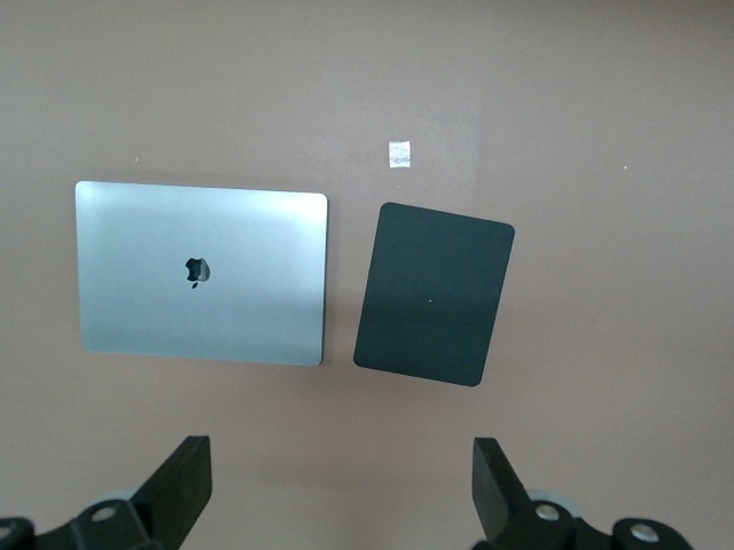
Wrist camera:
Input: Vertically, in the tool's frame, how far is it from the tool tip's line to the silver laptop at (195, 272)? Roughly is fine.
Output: Target offset 39 millimeters up.
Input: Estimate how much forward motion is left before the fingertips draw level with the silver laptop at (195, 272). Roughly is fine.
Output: 370 millimeters forward.
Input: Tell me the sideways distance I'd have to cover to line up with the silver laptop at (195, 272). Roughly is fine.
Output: Roughly 200 millimeters to the left.
